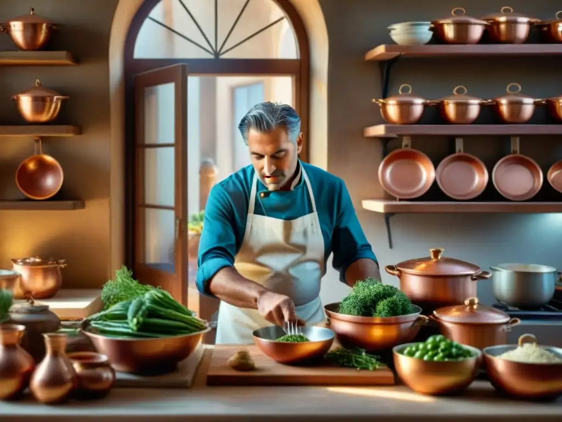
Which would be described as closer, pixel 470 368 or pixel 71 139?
pixel 470 368

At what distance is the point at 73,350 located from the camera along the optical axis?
2.02 metres

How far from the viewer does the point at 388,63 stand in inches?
163

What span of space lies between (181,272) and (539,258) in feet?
7.01

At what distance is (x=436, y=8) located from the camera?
4.17m

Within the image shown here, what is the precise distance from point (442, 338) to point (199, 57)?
309 centimetres

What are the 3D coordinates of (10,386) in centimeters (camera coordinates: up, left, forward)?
(-44, 68, 179)

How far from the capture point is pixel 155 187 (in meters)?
4.42

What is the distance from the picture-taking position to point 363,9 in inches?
163

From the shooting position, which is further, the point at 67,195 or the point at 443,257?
the point at 67,195

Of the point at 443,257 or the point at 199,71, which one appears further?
the point at 199,71

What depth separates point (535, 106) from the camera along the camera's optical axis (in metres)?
4.15

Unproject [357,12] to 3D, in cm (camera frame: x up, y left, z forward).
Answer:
(114, -44, 415)

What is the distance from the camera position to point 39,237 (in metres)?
4.22

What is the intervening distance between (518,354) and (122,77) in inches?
131

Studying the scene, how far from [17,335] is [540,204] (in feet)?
9.67

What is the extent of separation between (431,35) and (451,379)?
2583 millimetres

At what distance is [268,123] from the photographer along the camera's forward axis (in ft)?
8.14

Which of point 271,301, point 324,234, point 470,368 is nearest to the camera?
point 470,368

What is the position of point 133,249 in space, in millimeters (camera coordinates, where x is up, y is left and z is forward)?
(-244, 946, 4594)

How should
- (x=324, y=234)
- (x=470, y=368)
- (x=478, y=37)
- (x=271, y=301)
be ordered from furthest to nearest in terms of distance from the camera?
1. (x=478, y=37)
2. (x=324, y=234)
3. (x=271, y=301)
4. (x=470, y=368)

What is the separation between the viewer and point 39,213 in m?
4.21

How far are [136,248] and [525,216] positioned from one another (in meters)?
2.39
